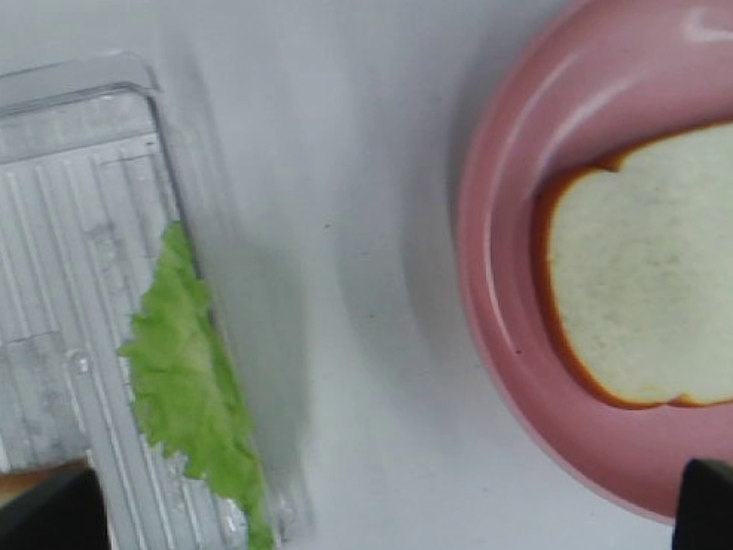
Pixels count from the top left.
Q1. On which side, left or right, of the fingers is the plate at (623, 73)? Reply in plain English.
A1. Going by the photo, right.

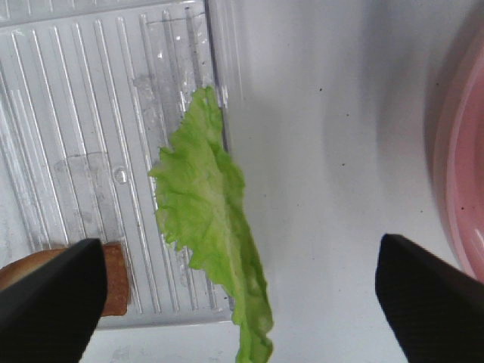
Q2. On which side, left or right, of the fingers is the bread slice at (19, 268)? Reply in plain English.
A2. Going by the photo, left.

